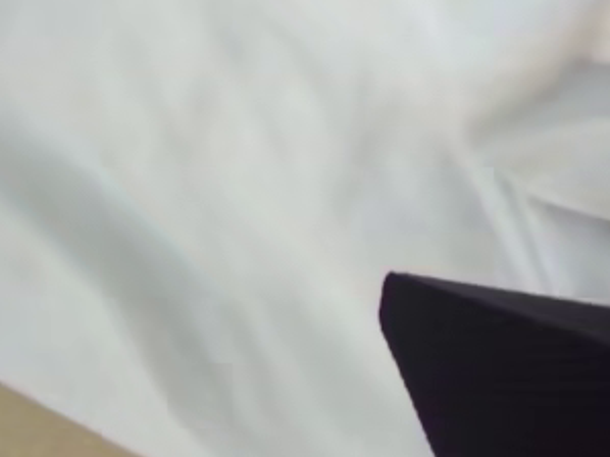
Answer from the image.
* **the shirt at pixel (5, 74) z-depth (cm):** 22.8
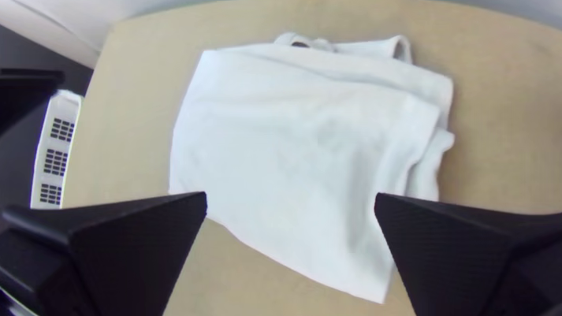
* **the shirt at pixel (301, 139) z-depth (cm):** 26.3
